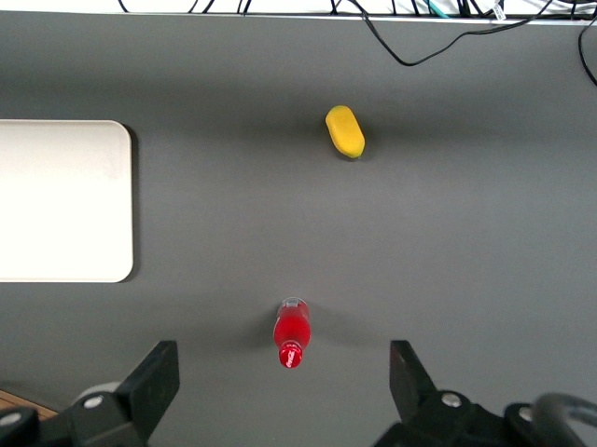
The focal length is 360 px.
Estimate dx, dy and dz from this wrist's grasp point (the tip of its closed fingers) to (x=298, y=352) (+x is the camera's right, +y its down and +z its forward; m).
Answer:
(0.004, 0.105, 0.286)

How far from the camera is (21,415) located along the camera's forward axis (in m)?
0.097

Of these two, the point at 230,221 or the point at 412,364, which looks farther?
the point at 230,221

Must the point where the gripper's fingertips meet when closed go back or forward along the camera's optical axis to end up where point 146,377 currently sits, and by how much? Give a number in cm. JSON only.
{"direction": "back", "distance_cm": 4.0}

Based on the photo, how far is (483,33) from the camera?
0.600 m

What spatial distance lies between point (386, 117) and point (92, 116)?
0.489m

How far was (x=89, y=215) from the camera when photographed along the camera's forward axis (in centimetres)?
59.6

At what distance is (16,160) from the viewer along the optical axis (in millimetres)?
590

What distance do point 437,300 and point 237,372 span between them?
367mm

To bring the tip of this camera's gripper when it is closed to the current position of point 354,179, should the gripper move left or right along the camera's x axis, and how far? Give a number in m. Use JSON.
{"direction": "right", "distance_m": 0.097}

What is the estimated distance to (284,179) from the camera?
603mm

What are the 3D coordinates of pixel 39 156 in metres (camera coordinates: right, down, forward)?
(-0.437, -0.112, 0.590)

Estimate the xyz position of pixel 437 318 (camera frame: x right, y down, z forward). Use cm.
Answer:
(23.2, 16.5, 61.9)

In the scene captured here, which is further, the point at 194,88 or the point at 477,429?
the point at 194,88

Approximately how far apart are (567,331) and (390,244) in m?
0.354

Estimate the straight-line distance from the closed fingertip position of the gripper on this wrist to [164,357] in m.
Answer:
0.048

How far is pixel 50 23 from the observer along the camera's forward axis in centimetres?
58.3

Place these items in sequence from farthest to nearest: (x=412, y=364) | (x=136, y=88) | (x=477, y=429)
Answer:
(x=136, y=88) > (x=412, y=364) > (x=477, y=429)

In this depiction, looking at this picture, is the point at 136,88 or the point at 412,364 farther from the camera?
the point at 136,88

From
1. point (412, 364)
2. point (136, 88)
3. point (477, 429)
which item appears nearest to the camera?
point (477, 429)

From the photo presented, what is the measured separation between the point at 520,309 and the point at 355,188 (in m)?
0.360

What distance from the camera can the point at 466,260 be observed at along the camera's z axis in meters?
0.616

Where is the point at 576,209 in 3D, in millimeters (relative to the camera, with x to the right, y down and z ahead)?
(474, -26, 617)

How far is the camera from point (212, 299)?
60.8 centimetres

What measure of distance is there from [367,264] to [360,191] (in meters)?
0.126

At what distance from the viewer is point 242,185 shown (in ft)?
1.972

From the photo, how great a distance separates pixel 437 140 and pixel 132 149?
1.678ft
